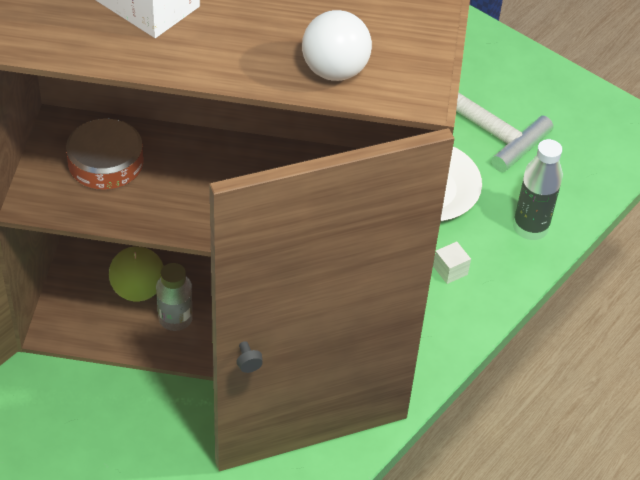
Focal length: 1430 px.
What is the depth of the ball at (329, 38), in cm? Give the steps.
Real size ≈ 6.5 cm
Opposite edges: (312, 20), (360, 69)
Size in pixels = √((360 - 312)² + (69 - 20)²) = 69 px
Distance from the camera = focal length × real size / size in pixels = 1430 × 6.5 / 69 = 134.7 cm
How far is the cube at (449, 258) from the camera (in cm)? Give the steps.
Real size ≈ 4.6 cm
Opposite edges: (444, 247), (459, 278)
Size in pixels = √((459 - 444)² + (278 - 247)²) = 34 px
Distance from the camera = focal length × real size / size in pixels = 1430 × 4.6 / 34 = 193.5 cm
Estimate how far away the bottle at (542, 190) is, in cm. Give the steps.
Real size ≈ 4.6 cm
Opposite edges: (522, 185), (557, 194)
Size in pixels = √((557 - 522)² + (194 - 185)²) = 36 px
Distance from the camera = focal length × real size / size in pixels = 1430 × 4.6 / 36 = 182.7 cm
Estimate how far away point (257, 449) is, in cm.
165.7
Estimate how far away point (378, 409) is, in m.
1.68
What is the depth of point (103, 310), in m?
1.80
